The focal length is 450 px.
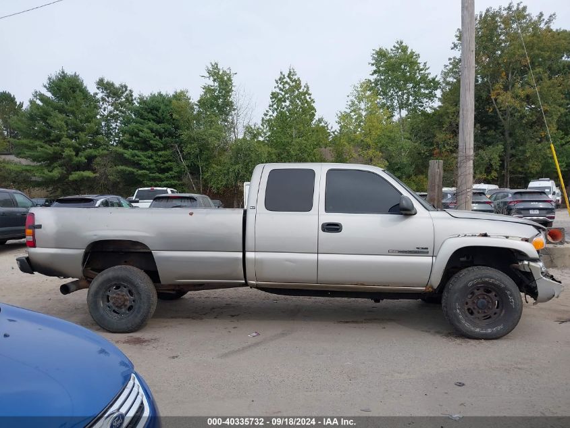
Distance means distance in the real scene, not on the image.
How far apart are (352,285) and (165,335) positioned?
92.5 inches

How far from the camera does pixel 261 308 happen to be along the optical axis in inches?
267

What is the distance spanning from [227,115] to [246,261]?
96.2ft

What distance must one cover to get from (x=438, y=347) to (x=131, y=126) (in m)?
35.8

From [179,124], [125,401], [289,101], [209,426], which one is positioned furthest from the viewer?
[179,124]

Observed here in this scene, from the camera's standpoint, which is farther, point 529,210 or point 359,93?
point 359,93

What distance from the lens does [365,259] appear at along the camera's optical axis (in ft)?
17.3

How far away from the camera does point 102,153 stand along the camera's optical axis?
127 ft

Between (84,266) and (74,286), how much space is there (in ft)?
0.97

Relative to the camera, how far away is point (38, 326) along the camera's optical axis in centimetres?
259

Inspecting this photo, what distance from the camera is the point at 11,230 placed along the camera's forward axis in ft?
44.5

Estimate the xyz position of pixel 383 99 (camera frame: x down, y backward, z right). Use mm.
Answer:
(-14785, -58508, 12652)

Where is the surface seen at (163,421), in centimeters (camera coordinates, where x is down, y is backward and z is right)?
(157, -344, -92)

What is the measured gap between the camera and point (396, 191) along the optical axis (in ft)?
17.9

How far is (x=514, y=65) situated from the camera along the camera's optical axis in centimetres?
3539

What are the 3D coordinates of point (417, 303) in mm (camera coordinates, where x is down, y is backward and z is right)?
(1388, -7076, 2066)

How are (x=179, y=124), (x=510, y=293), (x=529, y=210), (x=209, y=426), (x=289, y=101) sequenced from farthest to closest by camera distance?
(x=179, y=124) → (x=289, y=101) → (x=529, y=210) → (x=510, y=293) → (x=209, y=426)

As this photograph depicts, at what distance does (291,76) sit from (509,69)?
18020 millimetres

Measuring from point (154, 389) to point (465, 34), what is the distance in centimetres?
835

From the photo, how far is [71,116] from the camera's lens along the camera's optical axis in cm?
3842

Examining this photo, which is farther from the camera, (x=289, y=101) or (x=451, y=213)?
(x=289, y=101)

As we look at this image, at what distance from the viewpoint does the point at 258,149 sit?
1185 inches

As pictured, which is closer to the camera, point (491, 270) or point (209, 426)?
point (209, 426)
